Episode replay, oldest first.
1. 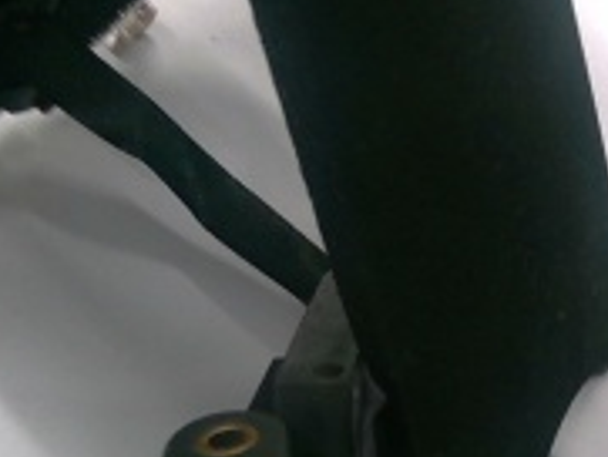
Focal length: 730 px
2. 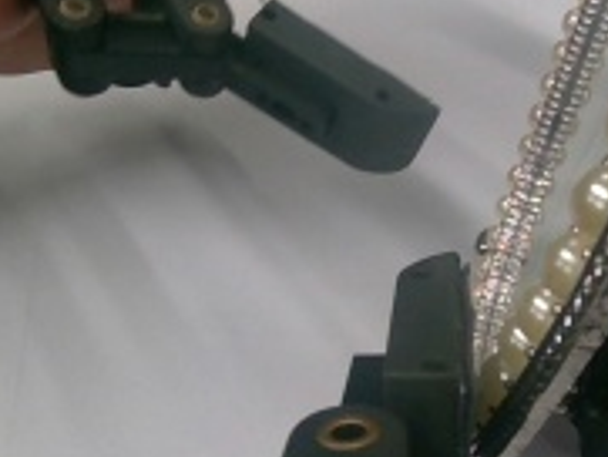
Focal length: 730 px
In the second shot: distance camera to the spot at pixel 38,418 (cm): 21
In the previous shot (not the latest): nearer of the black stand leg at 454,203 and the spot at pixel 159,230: black stand leg at 454,203
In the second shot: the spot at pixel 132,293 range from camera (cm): 23
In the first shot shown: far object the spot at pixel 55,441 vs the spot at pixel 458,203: spot at pixel 55,441
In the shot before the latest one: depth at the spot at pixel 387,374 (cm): 8
